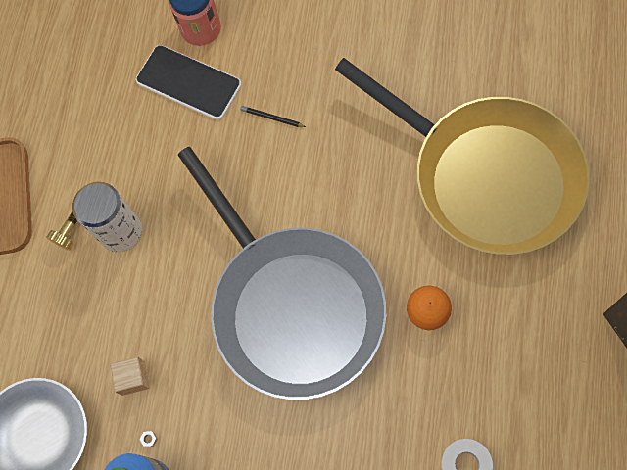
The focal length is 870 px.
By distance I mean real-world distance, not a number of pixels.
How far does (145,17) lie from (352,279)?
552mm

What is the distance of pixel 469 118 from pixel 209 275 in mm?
446

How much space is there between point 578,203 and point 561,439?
12.73 inches

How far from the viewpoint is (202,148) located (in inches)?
51.76

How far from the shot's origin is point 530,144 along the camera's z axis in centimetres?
127.5

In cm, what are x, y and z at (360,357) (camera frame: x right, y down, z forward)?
(6.3, 16.7, 117.7)

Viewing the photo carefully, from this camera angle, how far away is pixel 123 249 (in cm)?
125.9

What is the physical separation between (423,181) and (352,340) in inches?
9.77

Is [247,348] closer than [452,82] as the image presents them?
Yes

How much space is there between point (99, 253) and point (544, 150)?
671 mm

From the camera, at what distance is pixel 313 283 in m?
1.232

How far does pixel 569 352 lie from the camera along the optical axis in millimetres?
1181

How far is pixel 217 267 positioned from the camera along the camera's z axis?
1.254m

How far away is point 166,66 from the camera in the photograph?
135.4 cm

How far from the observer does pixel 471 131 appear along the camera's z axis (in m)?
1.288

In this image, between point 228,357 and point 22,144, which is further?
point 22,144

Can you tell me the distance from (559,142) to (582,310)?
0.246 meters

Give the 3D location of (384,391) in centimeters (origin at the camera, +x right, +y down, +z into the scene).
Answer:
(9.7, 21.4, 118.2)

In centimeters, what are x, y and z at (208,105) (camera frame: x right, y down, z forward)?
(-16.2, -19.9, 132.7)

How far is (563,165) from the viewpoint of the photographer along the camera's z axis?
1254 millimetres
